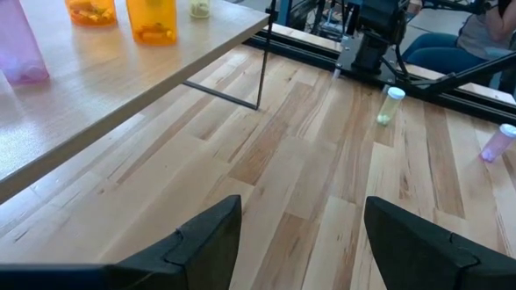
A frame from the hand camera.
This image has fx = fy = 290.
Operator: Could you work out how far sideways the hand has to go to line up with the small pink medicine bottle @ (x=22, y=64), in millimetres?
Robot: left 177 mm
Operator: Which is closer to the end-of-arm tool, the orange bottle @ (x=151, y=12) or the small yellowish bottle @ (x=397, y=93)?
Robot: the orange bottle
Operator: Along the approach vector, what's the offset from the TCP to the small pink medicine bottle @ (x=22, y=64), in millimetres?
Robot: about 93 mm
